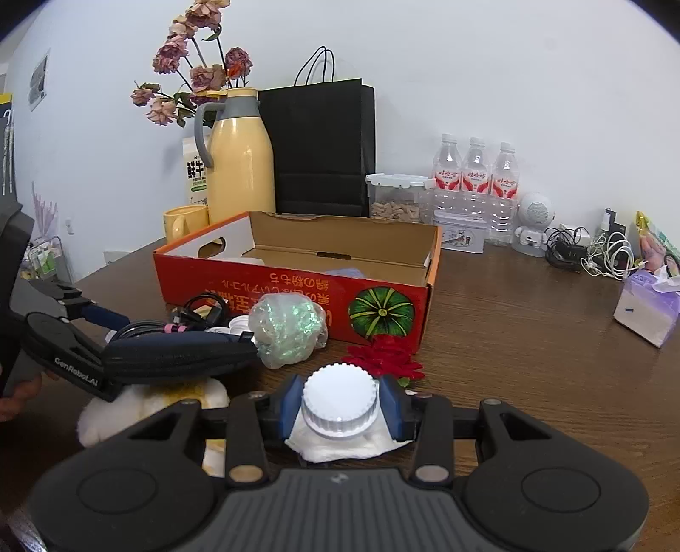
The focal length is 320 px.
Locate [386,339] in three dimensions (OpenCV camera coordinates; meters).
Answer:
(0.036, 0.026, 0.243)

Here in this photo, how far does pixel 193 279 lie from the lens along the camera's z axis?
33.5 cm

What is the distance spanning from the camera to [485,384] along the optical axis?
0.825ft

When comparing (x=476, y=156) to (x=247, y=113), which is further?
(x=476, y=156)

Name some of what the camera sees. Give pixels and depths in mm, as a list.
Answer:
- white cap (340, 399): 129 mm

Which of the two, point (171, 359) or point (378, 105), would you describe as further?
point (378, 105)

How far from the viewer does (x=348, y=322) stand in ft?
0.967

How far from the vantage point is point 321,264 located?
0.490 metres

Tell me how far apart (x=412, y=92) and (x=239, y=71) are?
1.212 feet

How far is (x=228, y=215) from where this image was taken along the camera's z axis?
0.562 m

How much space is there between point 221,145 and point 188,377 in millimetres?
506

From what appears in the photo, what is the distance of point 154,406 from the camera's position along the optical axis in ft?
0.503

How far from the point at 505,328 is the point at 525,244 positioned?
1.228 feet

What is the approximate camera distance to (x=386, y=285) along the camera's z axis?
26.3 centimetres

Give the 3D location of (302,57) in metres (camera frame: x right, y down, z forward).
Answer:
(-0.093, -0.610, 0.594)

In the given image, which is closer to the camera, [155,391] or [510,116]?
[155,391]

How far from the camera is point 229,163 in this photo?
20.29 inches

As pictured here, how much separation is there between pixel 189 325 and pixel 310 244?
0.900 feet
